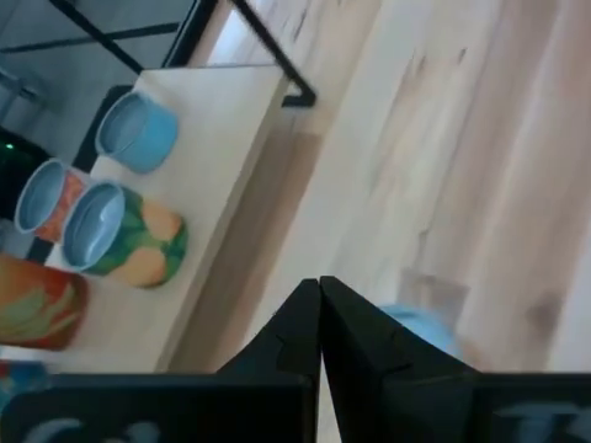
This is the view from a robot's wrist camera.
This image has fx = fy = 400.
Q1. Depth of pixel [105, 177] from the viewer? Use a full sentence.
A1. Relative to the camera, pixel [105, 177] sits at a depth of 38.1 centimetres.

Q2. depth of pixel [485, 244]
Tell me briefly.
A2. Looking through the camera, pixel [485, 244] is about 23.3 centimetres away.

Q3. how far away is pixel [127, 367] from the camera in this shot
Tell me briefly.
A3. The scene depth at pixel [127, 367] is 27.5 centimetres.

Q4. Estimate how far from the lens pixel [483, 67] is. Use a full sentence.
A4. The distance from the camera to pixel [483, 67] comes out to 27.3 centimetres.

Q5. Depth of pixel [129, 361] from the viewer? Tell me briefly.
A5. The camera is separated from pixel [129, 361] by 27.7 centimetres.

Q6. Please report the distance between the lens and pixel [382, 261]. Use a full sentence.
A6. From where the picture was taken, pixel [382, 261] is about 26.0 centimetres away.

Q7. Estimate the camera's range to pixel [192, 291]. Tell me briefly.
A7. Pixel [192, 291] appears at a camera distance of 27.6 centimetres.

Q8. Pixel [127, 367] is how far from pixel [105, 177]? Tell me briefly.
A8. Going straight from pixel [105, 177] to pixel [127, 367] covers 19.2 centimetres.

